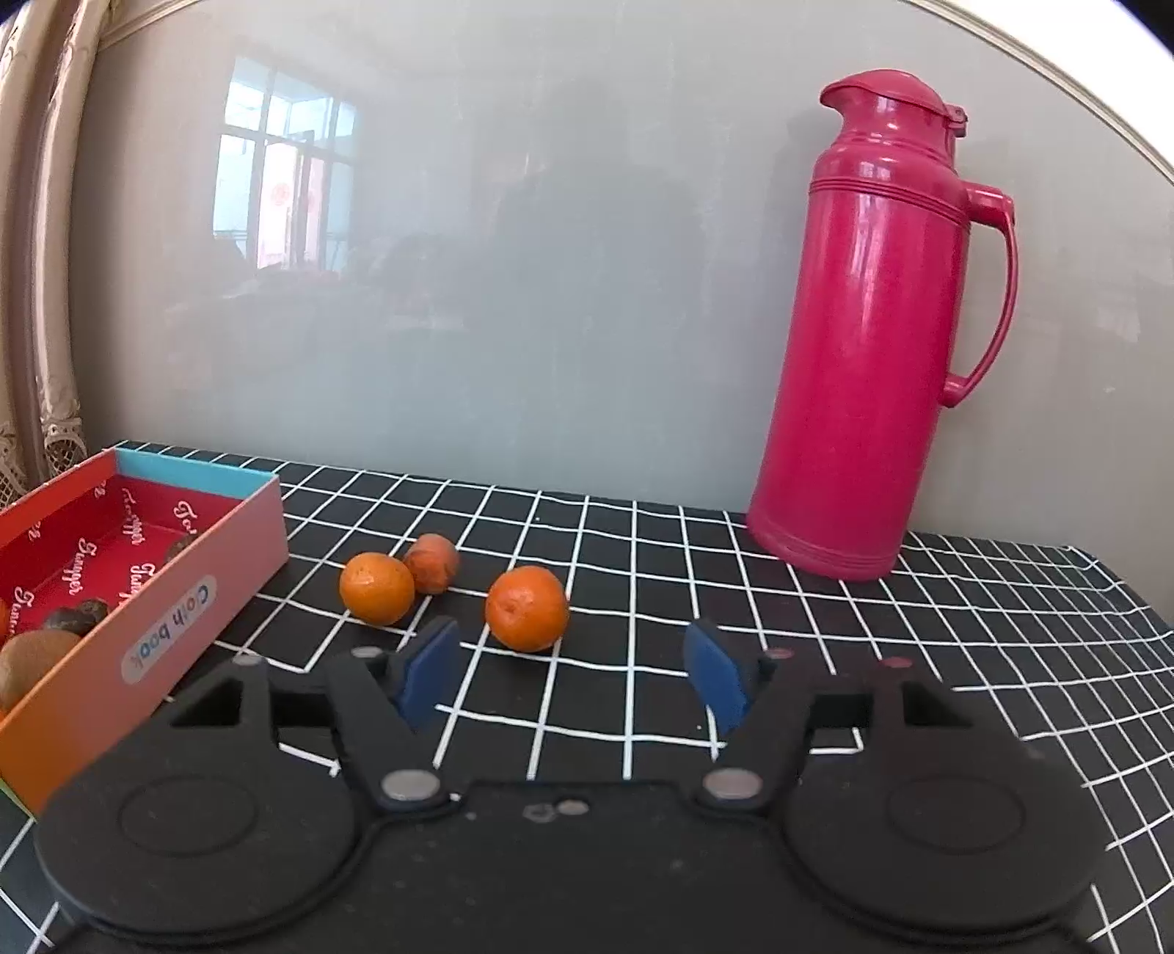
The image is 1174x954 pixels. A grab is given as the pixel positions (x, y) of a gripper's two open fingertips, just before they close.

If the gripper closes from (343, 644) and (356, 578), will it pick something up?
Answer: Yes

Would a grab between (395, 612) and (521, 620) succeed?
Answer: No

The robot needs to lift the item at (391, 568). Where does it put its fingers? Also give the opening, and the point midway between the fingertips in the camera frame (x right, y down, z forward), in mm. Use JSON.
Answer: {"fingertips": [[319, 606], [440, 608]], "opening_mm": 68, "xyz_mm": [-105, 58, 277]}

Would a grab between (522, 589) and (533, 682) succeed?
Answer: Yes

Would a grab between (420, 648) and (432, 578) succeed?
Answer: No

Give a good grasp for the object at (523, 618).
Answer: [[461, 603], [593, 664]]

